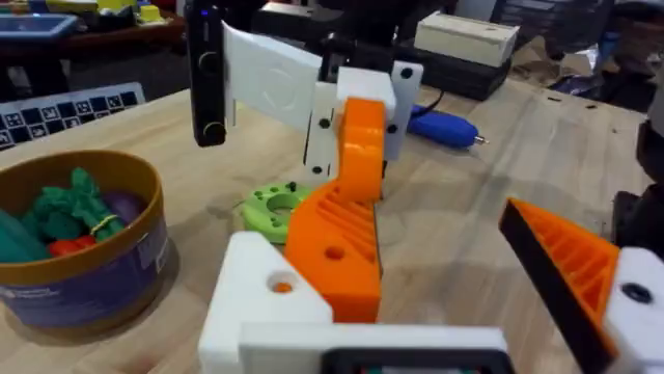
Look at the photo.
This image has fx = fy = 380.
If you stretched a string from the bright green disc @ [272, 206] straight to the spot at [64, 154], how long would it be? Answer in a sentence.
The distance of the bright green disc @ [272, 206] from the spot at [64, 154] is about 20.0 cm.
If you stretched a string from the spot at [161, 215] straight to the spot at [568, 261], how long would it be? Answer in a sentence.
The distance of the spot at [161, 215] from the spot at [568, 261] is about 27.6 cm.
If you stretched a string from the spot at [104, 106] straight to the spot at [625, 166], how long would it be? Answer in a sentence.
The distance of the spot at [104, 106] from the spot at [625, 166] is about 156.4 cm.
If you stretched a string from the spot at [95, 29] straight to the spot at [62, 128], how long would it be? Answer in a sentence.
The distance of the spot at [95, 29] from the spot at [62, 128] is about 36.8 cm.
How far away from the viewer does the spot at [625, 166] sit? Answer in a sentence.
The image puts the spot at [625, 166] at a depth of 58.6 cm.
